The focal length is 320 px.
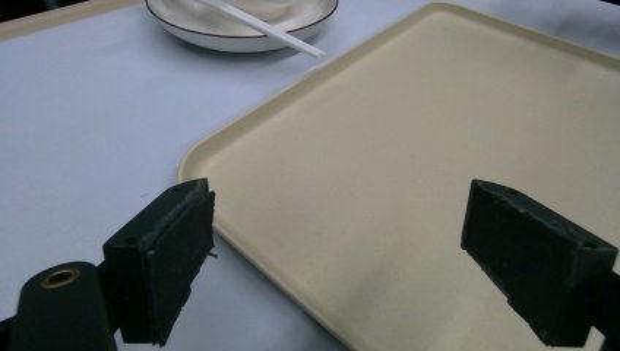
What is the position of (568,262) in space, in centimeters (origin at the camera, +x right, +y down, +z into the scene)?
(5.3, 1.8, 6.4)

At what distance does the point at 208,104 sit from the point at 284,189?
4.11 inches

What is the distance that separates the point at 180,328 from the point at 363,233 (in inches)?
3.92

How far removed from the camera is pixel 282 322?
0.141 metres

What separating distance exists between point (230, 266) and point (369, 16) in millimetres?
335

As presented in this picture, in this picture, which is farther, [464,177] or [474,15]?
[474,15]

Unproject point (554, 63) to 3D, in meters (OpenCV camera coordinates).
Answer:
(0.249, -0.113, 0.317)

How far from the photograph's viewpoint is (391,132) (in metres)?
0.231

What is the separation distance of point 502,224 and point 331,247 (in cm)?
9.7

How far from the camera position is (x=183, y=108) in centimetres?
23.9

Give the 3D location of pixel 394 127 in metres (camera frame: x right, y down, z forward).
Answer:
(0.063, -0.035, 0.235)

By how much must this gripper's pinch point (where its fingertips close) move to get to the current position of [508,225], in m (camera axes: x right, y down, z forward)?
(0.039, 0.006, -0.034)

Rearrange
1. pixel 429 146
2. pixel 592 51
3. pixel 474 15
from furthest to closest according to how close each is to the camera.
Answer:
pixel 474 15, pixel 592 51, pixel 429 146

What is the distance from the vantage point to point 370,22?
360 mm

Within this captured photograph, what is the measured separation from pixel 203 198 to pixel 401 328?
10.8 centimetres

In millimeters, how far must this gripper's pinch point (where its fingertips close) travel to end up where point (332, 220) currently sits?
68

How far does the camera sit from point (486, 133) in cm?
23.8

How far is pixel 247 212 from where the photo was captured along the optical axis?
0.582ft

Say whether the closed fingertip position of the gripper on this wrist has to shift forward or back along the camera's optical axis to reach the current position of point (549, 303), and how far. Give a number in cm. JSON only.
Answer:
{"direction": "back", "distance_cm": 4.5}

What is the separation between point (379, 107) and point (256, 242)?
14.8cm

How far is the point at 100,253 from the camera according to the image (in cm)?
15.9

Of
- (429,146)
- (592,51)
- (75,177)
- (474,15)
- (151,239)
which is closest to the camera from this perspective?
(151,239)

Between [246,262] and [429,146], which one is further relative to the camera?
[429,146]

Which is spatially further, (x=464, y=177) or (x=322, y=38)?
(x=322, y=38)

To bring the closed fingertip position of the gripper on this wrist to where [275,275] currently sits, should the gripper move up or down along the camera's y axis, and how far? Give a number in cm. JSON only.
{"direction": "down", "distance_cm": 3.9}

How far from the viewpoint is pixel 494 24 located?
352 millimetres

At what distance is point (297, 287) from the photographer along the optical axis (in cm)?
14.9
